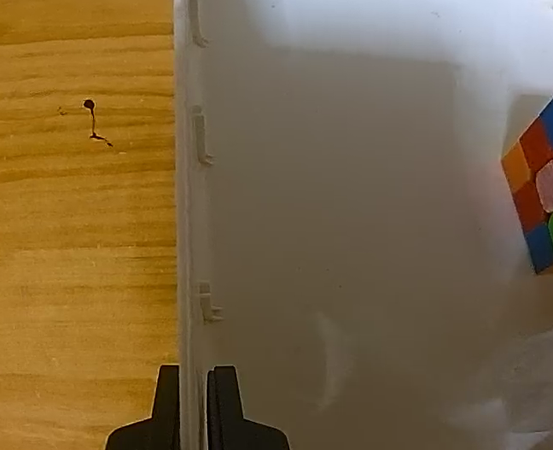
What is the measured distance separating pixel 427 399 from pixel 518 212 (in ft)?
0.304

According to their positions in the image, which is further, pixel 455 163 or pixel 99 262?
pixel 455 163

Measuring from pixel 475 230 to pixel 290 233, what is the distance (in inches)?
3.17

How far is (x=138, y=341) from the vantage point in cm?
17.8

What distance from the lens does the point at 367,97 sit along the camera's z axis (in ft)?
0.743

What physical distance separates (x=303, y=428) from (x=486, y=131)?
0.509 ft

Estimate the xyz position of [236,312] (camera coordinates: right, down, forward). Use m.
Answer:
(-0.014, 0.031, 0.183)

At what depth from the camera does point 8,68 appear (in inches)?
8.35

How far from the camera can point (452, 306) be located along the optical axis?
0.648ft

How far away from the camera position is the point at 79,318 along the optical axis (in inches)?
6.99

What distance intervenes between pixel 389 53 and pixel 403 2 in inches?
1.58

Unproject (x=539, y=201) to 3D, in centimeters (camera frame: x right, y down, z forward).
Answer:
(11.1, -1.0, 20.0)

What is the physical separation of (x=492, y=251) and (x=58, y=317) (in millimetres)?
176

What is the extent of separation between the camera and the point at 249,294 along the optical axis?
187mm

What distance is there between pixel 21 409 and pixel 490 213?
203 mm

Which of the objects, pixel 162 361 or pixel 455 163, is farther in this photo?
pixel 455 163

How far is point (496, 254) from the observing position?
20.9 cm

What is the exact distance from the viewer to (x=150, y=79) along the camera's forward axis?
21.9 cm

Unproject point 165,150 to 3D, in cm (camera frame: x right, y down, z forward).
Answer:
(-4.4, -3.0, 20.7)

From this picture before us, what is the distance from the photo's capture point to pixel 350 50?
0.771 ft
